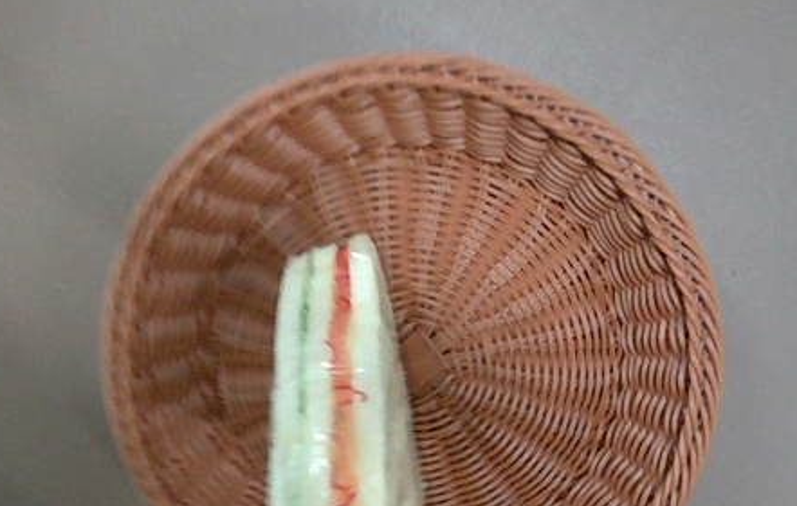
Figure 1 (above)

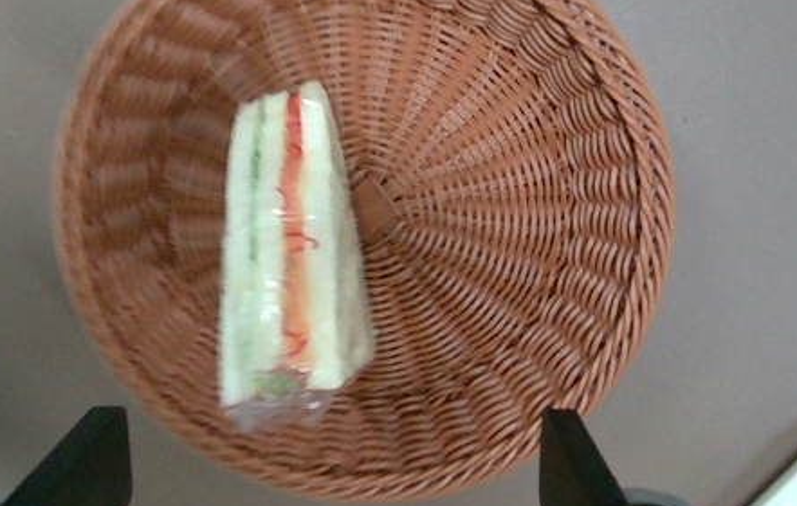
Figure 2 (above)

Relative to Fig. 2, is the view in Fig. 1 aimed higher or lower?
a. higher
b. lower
a. higher
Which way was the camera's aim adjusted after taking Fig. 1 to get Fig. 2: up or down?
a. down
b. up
a. down
